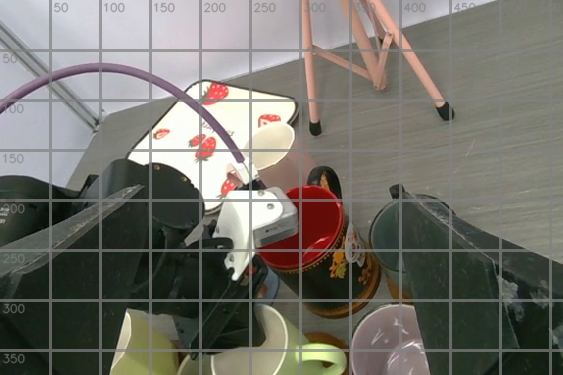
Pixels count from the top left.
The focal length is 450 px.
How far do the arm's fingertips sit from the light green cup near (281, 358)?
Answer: 0.286 m
